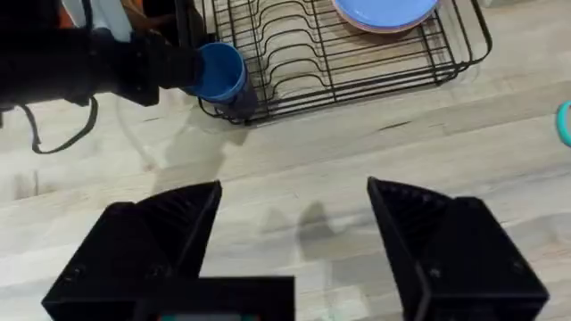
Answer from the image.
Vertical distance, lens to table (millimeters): 503
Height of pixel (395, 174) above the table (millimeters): 0
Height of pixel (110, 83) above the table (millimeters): 244
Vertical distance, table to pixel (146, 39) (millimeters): 251
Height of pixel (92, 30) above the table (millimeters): 273
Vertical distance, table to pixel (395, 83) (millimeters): 0
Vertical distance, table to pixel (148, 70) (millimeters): 238
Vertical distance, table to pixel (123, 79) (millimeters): 236
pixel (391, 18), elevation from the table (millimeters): 41
